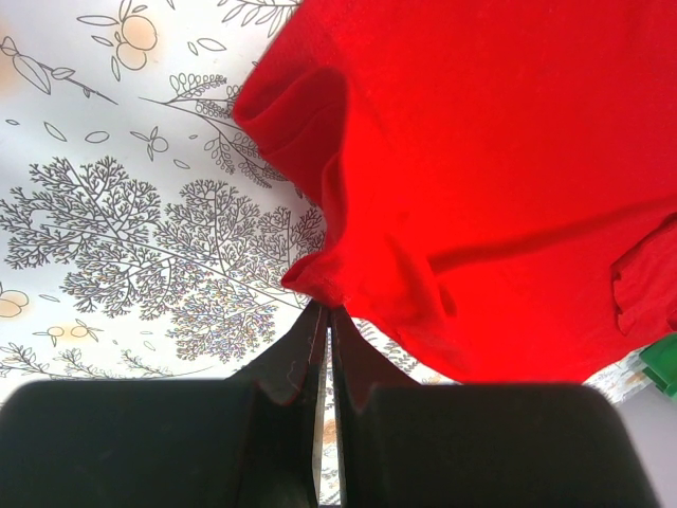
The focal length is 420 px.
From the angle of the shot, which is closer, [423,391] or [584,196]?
[423,391]

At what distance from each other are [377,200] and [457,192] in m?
0.05

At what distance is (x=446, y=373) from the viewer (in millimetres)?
339

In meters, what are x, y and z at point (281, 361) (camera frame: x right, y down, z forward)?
(-0.010, 0.022, 0.089)

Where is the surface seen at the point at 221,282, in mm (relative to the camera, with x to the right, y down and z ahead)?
(-53, 12, 201)

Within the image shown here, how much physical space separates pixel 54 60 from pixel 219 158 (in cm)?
5.9

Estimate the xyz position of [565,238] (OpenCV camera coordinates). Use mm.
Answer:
(171, -14, 299)

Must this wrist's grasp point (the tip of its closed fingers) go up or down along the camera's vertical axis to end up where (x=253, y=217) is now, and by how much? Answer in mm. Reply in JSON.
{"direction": "up", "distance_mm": 36}

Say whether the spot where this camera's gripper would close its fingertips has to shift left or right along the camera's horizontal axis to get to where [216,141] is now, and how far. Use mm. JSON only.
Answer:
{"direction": "left", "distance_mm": 42}

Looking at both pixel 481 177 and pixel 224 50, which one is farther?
pixel 481 177

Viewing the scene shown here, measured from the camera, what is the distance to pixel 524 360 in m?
0.40

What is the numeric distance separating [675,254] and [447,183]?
31.7 centimetres

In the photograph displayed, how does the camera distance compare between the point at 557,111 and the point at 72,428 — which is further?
the point at 557,111

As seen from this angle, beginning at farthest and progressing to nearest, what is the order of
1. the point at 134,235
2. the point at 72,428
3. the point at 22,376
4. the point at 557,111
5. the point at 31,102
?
the point at 557,111 → the point at 22,376 → the point at 134,235 → the point at 31,102 → the point at 72,428

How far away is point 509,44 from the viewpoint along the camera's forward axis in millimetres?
182

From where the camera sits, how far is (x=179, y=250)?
0.18 metres

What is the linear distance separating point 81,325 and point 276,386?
150 millimetres

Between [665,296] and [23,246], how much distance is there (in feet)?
1.85

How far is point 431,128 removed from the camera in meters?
0.19

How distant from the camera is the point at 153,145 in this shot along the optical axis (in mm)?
149

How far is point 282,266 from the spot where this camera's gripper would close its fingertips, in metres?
0.07

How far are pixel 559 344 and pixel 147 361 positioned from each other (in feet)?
1.25

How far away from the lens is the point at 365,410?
0.136 ft

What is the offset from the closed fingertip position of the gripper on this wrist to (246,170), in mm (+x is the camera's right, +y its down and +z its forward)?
(-33, -54, 21)

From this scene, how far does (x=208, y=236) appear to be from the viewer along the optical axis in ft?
0.60

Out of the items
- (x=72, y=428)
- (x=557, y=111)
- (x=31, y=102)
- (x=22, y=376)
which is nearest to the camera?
(x=72, y=428)

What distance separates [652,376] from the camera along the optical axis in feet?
2.02
